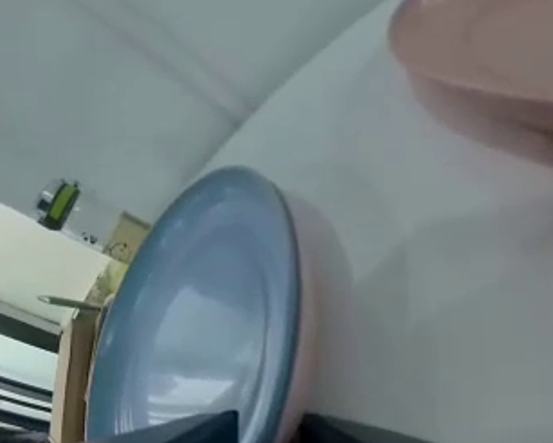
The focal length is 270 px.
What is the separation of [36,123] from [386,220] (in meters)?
0.50

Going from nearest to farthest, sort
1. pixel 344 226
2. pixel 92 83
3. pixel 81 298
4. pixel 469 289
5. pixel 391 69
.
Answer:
pixel 469 289 < pixel 344 226 < pixel 391 69 < pixel 92 83 < pixel 81 298

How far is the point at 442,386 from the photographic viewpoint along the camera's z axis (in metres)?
0.07

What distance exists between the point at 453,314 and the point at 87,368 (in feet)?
1.96

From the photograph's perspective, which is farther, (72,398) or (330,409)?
(72,398)

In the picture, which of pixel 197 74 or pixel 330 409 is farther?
pixel 197 74

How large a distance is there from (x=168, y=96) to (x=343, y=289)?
39.2 centimetres

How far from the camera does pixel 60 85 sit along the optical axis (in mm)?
329

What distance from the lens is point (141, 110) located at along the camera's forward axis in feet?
1.27

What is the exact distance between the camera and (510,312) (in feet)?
0.24

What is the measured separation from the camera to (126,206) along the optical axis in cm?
45.8

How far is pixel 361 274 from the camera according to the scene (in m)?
0.13

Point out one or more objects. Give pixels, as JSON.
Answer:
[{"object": "blue plate", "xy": [188, 323]}]

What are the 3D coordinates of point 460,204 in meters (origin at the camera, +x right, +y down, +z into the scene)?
(0.080, -0.010, 0.108)

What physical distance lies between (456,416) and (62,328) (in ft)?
4.89

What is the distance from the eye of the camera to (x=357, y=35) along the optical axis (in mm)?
295

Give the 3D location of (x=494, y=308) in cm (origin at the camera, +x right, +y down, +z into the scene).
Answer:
(7.8, 2.7, 7.8)

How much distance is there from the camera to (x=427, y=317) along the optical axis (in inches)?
3.68
